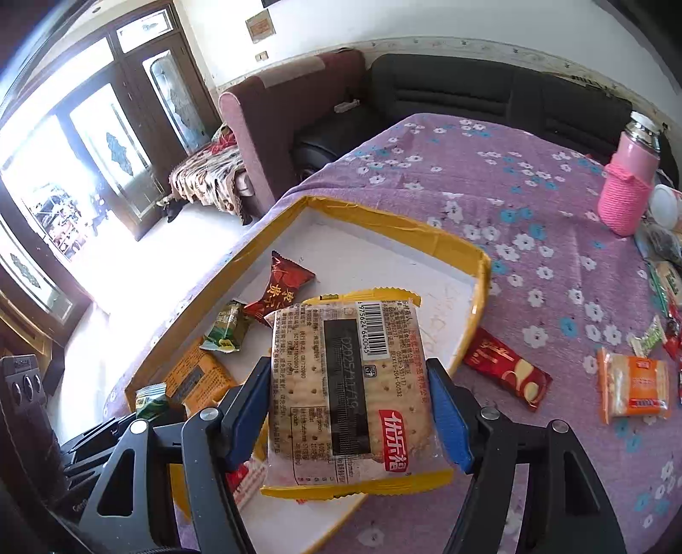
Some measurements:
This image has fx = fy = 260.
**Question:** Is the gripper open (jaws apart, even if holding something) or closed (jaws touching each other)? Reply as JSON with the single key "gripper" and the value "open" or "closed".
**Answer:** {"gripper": "open"}

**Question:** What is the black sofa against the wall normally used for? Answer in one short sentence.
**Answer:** It is used for people to sit on.

**Question:** Estimate the camera's range to the purple flowered tablecloth at (512, 192). Report lengths in centimeters. Round it. Reply in plain English.
**Answer:** It's roughly 30 cm from the lens.

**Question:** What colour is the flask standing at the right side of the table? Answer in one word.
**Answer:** Pink

**Question:** camera to the red packet at (507, 371) distance pls
Report lengths in centimeters. Round it. Reply in plain English.
**Answer:** Close to 17 cm.

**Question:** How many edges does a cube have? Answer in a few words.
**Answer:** Twelve edges

